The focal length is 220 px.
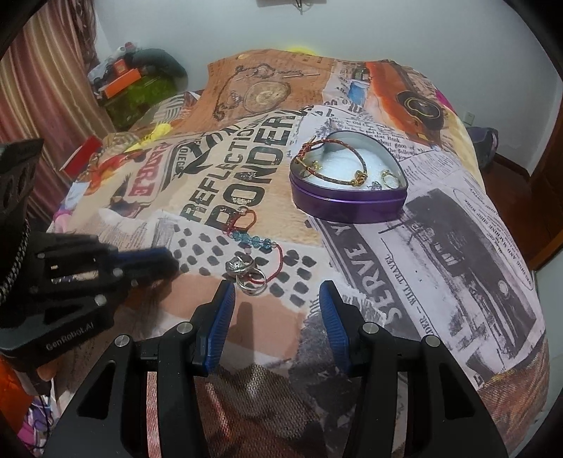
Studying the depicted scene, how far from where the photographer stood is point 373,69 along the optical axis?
19.41 inches

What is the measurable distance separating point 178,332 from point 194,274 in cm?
8.7

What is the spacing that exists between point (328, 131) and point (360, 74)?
19.89 inches

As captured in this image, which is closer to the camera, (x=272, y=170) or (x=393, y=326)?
(x=393, y=326)

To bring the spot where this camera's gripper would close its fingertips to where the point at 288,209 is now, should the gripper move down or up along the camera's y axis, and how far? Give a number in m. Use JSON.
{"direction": "up", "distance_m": 0.057}

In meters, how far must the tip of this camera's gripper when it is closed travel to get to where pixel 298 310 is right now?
0.019

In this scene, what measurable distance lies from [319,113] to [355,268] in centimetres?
30.7

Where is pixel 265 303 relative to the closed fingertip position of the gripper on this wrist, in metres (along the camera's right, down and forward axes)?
(-0.006, 0.009, 0.007)

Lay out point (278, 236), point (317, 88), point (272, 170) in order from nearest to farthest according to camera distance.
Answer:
point (278, 236) < point (272, 170) < point (317, 88)

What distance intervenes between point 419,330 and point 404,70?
72.9cm

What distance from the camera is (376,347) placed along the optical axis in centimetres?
6.3

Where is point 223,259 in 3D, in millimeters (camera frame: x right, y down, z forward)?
(-38, 20, 163)

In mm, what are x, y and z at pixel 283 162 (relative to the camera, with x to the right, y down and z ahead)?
(11, -77, 232)

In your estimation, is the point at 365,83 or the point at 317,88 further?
the point at 365,83

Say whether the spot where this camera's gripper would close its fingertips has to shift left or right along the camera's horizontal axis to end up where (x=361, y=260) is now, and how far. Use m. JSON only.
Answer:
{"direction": "right", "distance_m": 0.060}

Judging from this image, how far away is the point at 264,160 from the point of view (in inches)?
9.38

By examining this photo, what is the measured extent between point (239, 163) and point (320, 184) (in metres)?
0.116

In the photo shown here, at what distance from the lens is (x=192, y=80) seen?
50.99 inches

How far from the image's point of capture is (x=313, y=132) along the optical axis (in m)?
0.242

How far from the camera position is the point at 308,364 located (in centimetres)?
10.3

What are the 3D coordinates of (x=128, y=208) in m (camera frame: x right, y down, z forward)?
(-0.194, -0.032, 0.242)

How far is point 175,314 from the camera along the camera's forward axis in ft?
0.420

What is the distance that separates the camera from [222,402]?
8.4cm

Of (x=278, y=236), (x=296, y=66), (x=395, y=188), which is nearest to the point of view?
(x=395, y=188)

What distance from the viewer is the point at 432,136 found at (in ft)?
1.243

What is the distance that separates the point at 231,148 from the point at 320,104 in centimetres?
25.1

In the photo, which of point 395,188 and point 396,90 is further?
point 396,90
